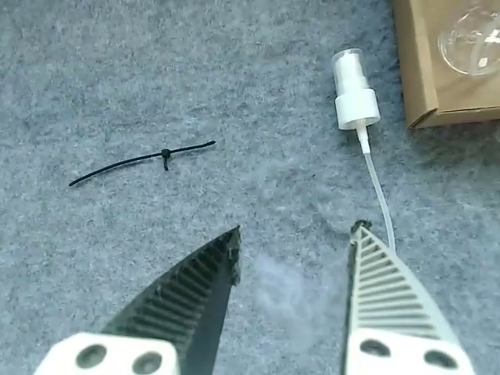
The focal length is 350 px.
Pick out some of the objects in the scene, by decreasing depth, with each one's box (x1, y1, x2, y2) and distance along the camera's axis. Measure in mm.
- black cable tie: [69, 141, 216, 187]; 228 mm
- clear plastic bottle: [438, 0, 500, 77]; 192 mm
- white spray pump: [332, 48, 395, 252]; 188 mm
- brown cardboard box: [393, 0, 500, 128]; 160 mm

